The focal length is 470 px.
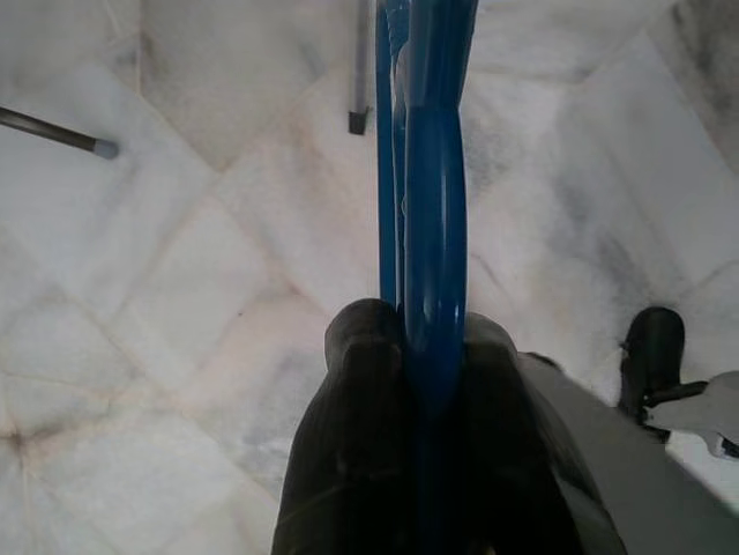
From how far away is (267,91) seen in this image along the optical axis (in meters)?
0.65

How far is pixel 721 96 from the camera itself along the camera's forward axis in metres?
0.61

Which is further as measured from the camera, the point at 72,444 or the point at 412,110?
the point at 72,444

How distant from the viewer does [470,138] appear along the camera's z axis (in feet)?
2.08

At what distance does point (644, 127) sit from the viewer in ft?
2.03

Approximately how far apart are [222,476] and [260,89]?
0.56m

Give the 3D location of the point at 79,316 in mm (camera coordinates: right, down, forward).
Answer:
(-431, 57, 690)

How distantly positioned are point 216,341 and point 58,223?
11.45 inches

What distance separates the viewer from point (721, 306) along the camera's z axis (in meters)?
0.62

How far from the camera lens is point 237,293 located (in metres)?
0.67

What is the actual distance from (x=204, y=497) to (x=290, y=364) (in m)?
0.24

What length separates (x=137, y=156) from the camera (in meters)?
0.67

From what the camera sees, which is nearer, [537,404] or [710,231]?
[537,404]

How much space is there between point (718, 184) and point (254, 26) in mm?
657

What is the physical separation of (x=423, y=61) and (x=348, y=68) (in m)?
0.63

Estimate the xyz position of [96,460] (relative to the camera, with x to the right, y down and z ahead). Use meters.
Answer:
(-0.412, 0.273, 0.701)

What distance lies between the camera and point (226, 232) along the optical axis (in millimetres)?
664

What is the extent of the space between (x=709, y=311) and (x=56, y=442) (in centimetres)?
94.8

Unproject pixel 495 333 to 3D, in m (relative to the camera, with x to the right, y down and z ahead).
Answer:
(0.020, 0.009, 0.077)

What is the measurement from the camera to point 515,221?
634 millimetres

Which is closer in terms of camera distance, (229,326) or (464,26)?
(464,26)
